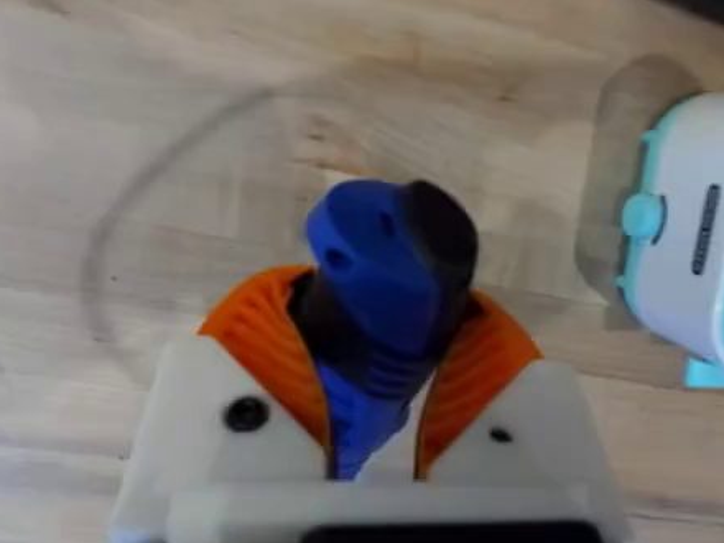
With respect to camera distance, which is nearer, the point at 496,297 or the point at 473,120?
the point at 473,120

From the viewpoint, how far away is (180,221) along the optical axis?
12.42 inches

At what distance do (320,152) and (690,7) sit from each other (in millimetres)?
218

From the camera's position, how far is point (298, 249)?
1.076 ft

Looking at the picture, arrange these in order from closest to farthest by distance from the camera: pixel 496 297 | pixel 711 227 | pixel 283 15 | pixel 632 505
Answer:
pixel 711 227, pixel 283 15, pixel 496 297, pixel 632 505

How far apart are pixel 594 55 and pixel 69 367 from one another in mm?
331

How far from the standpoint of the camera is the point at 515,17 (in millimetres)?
315

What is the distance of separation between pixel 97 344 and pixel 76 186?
84 millimetres

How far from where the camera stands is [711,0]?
30.8cm

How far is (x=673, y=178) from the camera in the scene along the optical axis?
30.1 centimetres

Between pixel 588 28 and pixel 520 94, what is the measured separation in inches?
1.98

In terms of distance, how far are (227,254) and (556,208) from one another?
187 millimetres

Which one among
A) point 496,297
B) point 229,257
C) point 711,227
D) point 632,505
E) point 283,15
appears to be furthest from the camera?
point 632,505

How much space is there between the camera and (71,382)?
0.326 meters

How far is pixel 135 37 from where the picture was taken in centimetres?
29.1

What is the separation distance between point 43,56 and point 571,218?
0.289 meters

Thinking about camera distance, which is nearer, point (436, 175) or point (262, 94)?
point (262, 94)

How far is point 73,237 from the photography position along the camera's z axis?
310mm

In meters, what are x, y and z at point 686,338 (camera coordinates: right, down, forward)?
(0.160, 0.033, 0.295)

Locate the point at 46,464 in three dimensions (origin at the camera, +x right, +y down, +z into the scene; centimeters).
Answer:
(-17.3, 10.6, 33.5)

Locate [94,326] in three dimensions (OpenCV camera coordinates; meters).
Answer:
(-0.142, 0.029, 0.322)

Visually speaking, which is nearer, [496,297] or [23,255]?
[23,255]

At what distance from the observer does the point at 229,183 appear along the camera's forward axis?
315 millimetres
